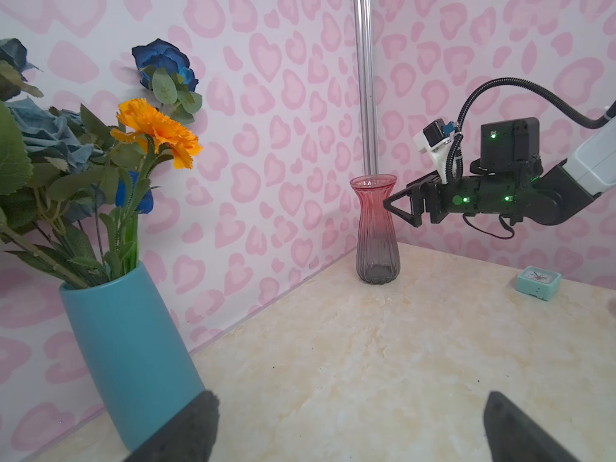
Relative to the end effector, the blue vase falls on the left.
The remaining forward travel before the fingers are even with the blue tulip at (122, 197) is 0.224 m.
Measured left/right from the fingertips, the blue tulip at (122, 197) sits 0.232 m to the left.
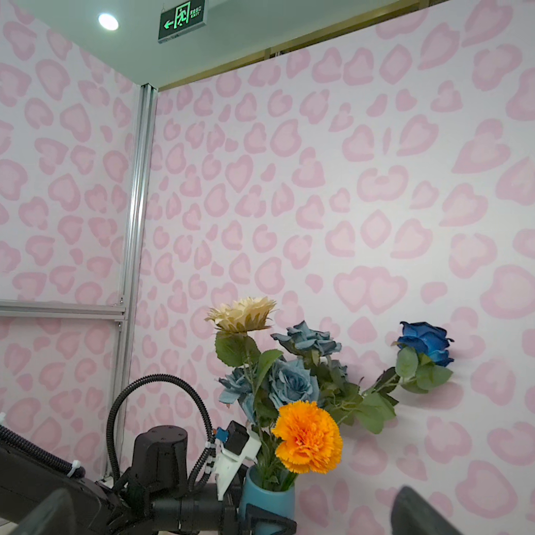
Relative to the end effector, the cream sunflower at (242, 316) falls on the right.
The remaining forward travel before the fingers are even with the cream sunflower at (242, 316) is 0.344 m.
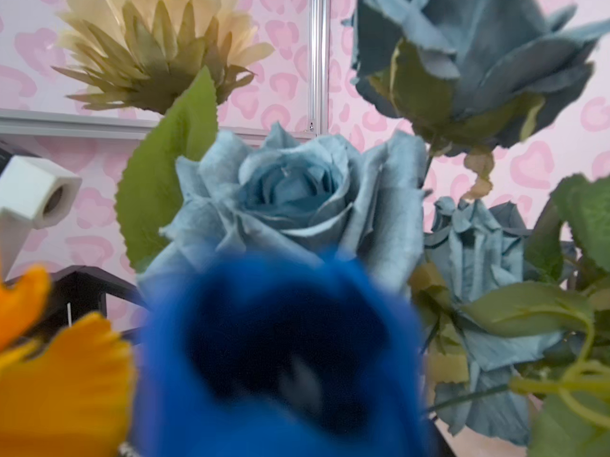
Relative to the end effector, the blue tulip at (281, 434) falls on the left.
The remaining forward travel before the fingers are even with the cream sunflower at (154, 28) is 0.115 m.
